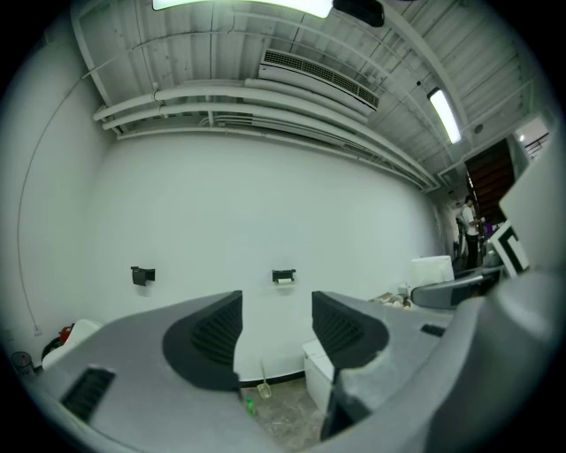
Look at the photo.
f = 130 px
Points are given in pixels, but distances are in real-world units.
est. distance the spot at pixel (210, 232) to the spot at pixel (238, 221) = 23 centimetres
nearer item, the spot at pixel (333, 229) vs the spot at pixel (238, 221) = the spot at pixel (238, 221)
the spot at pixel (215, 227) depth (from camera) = 99 centimetres
